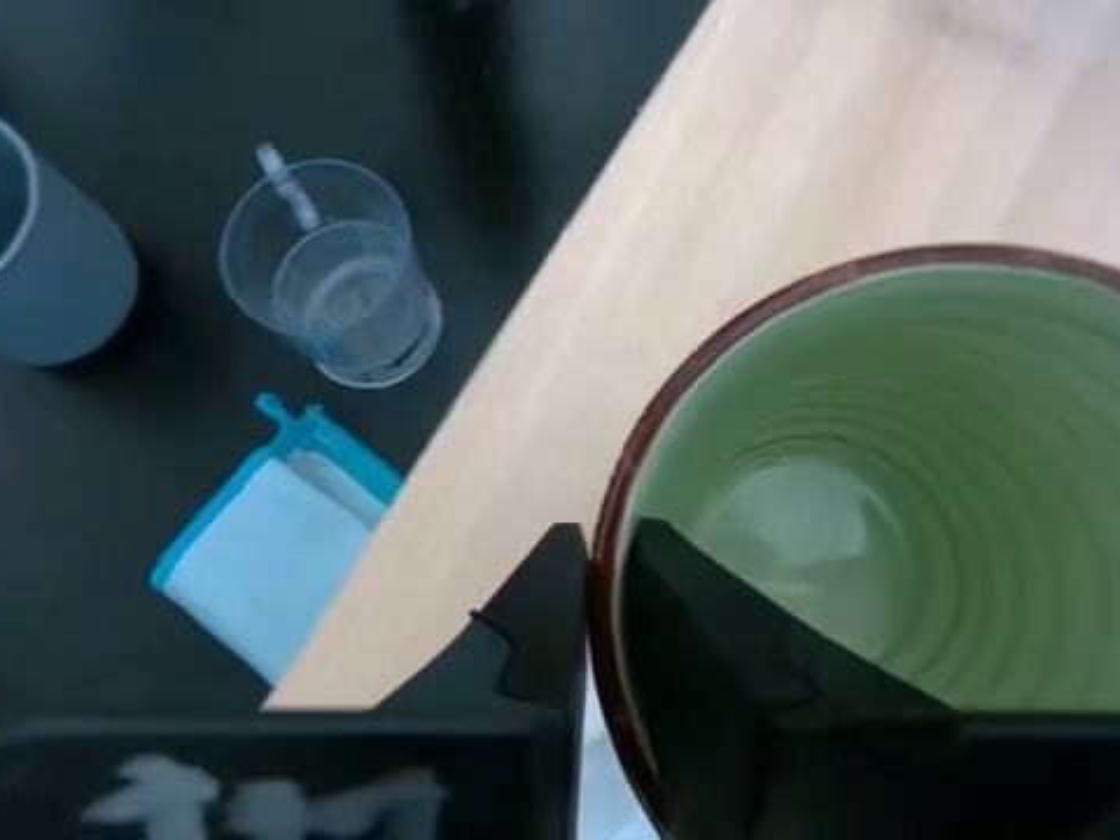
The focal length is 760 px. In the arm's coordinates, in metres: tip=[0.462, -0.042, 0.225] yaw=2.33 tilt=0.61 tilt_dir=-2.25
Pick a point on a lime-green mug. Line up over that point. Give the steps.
Lime-green mug: at (953, 514)
Going straight down, the gripper lands at: (603, 588)
Error right in the picture ~ 0.065 m
Error up in the picture ~ 0.009 m
Picture right, in the arm's axes = (cos(yaw), sin(yaw)) = (cos(2.33), sin(2.33)) = (-0.688, 0.725)
Picture up, in the arm's axes = (-sin(yaw), cos(yaw)) = (-0.725, -0.688)
Move = error right * picture right + error up * picture up = 0.065 * (-0.688, 0.725) + 0.009 * (-0.725, -0.688) = (-0.051, 0.041) m
Goal = tip + move = (0.462, -0.042) + (-0.051, 0.041) = (0.411, -0.001) m
Length of the move = sqrt((-0.051)**2 + 0.041**2) = 0.065 m
Lined up before moving (within 0.02 m)? 0.065 >= 0.02, so no
